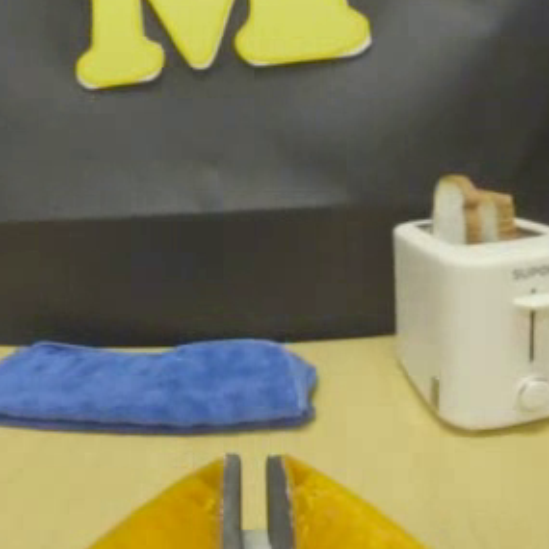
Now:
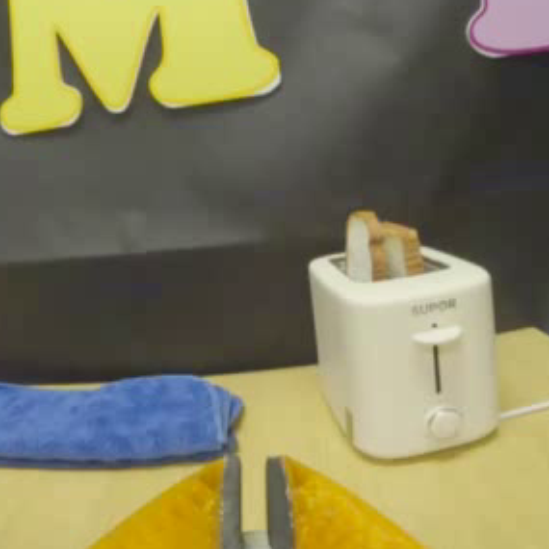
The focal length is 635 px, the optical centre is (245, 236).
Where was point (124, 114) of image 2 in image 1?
[207, 71]
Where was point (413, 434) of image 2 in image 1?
[502, 403]
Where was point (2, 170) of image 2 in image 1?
[77, 125]
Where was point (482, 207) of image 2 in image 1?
out of view
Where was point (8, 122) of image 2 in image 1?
[86, 76]
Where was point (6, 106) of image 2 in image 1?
[84, 60]
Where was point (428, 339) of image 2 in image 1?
[528, 304]
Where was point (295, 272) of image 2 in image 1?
[378, 237]
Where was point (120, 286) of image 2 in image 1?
[195, 246]
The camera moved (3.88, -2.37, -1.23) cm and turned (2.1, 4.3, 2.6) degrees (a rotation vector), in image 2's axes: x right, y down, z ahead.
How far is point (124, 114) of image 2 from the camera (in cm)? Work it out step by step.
In image 1: (207, 71)
Lens distortion: too large to triangulate
Depth by eye ≈ 76.0 cm
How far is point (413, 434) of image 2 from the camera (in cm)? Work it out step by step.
In image 1: (502, 403)
Lens distortion: too large to triangulate
Depth by eye ≈ 47.3 cm
